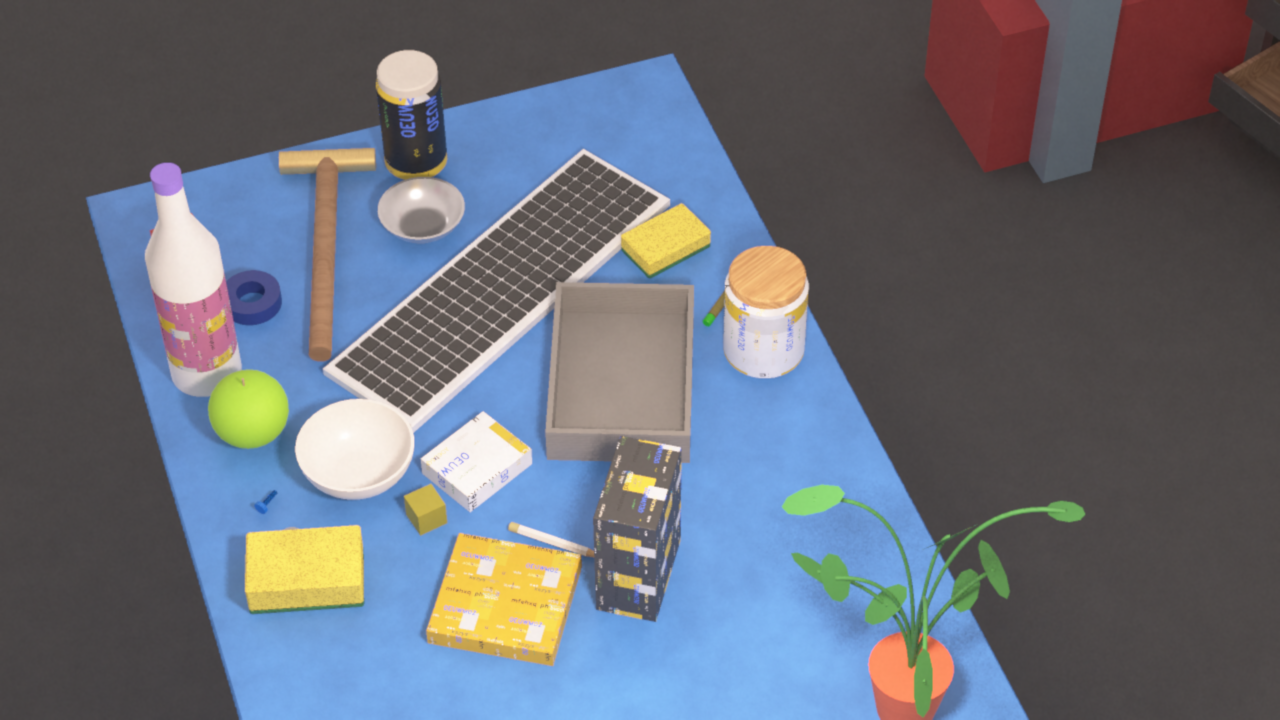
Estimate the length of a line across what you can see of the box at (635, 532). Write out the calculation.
Physical span: about 18.3 cm
Edges: (619, 614), (654, 442)
Span in pixels = sqrt((654 - 619)^2 + (614 - 442)^2) = 176 px
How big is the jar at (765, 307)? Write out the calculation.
Physical span: about 14.3 cm
Edges: (763, 377), (768, 246)
Span in pixels = sqrt((768 - 763)^2 + (377 - 246)^2) = 131 px
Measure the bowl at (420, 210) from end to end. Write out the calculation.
Physical span: about 9.6 cm
Edges: (378, 210), (463, 210)
Span in pixels = 463 - 378 = 85 px
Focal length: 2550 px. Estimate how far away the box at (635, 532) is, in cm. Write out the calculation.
Distance = focal length * physical span / span in pixels = 2550 * 18.3 / 176 = 265.1 cm
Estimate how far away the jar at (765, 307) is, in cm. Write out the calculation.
Distance = focal length * physical span / span in pixels = 2550 * 14.3 / 131 = 278.4 cm
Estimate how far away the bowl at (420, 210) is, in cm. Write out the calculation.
Distance = focal length * physical span / span in pixels = 2550 * 9.6 / 85 = 288.0 cm
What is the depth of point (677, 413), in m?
2.71
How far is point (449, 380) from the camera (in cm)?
272.8
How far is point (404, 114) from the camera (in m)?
2.86
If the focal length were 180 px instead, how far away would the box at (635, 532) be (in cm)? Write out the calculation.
Distance = focal length * physical span / span in pixels = 180 * 18.3 / 176 = 18.7 cm
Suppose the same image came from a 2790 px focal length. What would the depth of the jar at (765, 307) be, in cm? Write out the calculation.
Distance = focal length * physical span / span in pixels = 2790 * 14.3 / 131 = 304.6 cm
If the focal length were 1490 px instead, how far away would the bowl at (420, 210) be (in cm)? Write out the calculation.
Distance = focal length * physical span / span in pixels = 1490 * 9.6 / 85 = 168.3 cm
